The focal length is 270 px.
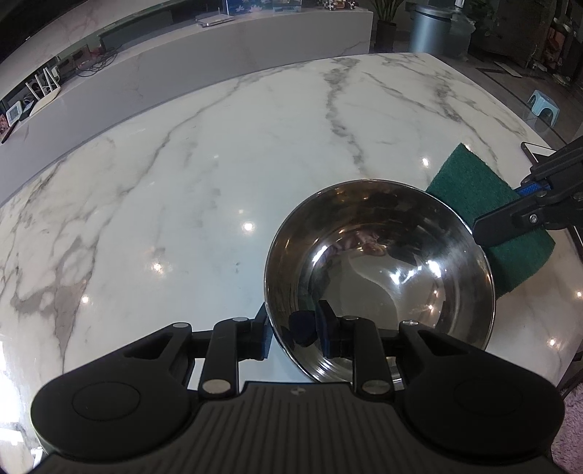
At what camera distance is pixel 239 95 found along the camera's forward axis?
35.0cm

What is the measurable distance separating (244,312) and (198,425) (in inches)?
6.02

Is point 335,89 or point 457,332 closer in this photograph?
point 457,332

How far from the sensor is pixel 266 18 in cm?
97.9

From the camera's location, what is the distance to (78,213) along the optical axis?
25.0cm

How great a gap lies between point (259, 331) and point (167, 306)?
0.421ft

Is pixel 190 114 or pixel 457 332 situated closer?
pixel 457 332

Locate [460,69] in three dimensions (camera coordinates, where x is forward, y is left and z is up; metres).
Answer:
(1.374, -1.157, 1.227)

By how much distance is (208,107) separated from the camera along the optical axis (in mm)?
337

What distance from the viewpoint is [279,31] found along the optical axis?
3.516 ft

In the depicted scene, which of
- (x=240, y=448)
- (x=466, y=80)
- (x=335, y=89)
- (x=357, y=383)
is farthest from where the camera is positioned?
(x=466, y=80)

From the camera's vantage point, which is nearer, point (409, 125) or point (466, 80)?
point (409, 125)

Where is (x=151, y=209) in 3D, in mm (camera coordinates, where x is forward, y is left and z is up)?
(247, 147, 33)

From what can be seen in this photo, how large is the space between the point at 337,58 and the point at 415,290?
0.455 m

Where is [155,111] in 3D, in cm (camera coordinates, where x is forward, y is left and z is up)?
(34.7, 22.0, 20.5)

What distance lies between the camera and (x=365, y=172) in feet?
0.870

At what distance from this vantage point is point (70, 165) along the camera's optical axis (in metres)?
0.301

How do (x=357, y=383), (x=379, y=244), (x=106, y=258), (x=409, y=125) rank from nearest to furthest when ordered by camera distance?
(x=357, y=383) < (x=379, y=244) < (x=106, y=258) < (x=409, y=125)

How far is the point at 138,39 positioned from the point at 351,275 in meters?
1.651

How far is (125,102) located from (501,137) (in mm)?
1446

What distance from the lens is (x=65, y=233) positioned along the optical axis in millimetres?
236

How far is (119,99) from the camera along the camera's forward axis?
0.974 meters

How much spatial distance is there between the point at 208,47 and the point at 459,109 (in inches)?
46.43
